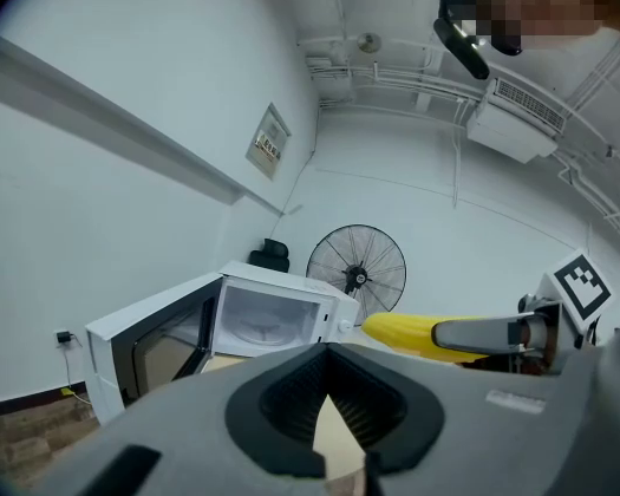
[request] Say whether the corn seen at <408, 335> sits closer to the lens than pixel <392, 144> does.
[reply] yes
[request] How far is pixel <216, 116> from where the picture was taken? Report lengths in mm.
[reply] Estimated at 895 mm.
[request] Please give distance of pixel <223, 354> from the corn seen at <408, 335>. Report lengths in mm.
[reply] Close to 528 mm.
